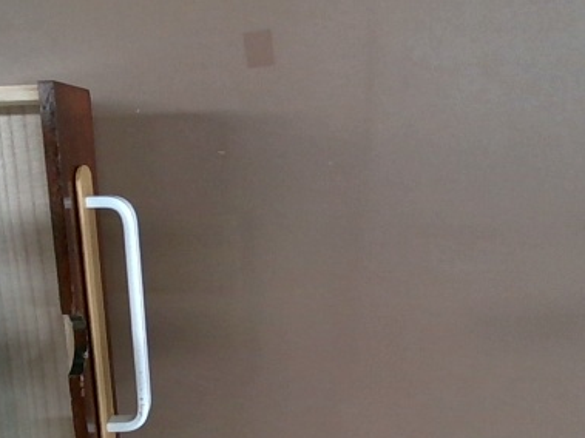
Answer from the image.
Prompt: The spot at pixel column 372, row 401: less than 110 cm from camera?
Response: yes

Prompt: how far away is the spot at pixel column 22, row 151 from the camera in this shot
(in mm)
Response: around 401 mm

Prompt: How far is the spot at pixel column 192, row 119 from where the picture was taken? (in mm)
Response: around 523 mm

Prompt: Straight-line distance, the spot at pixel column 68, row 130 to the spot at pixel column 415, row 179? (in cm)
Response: around 29.5 cm

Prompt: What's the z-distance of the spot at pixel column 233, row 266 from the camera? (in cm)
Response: around 54.6 cm

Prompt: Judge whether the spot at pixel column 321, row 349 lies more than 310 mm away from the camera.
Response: yes

